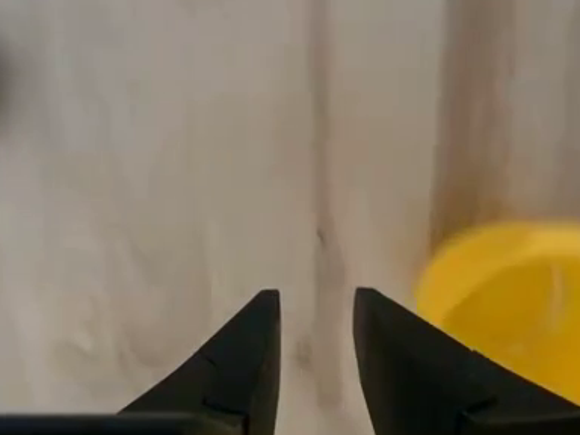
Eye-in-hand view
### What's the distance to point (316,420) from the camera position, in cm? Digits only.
23.4

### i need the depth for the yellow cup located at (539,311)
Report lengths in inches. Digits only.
7.7

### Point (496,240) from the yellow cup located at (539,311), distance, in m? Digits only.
0.037

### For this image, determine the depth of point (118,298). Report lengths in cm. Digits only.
21.7

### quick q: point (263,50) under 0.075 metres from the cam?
no

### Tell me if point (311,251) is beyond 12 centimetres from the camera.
yes

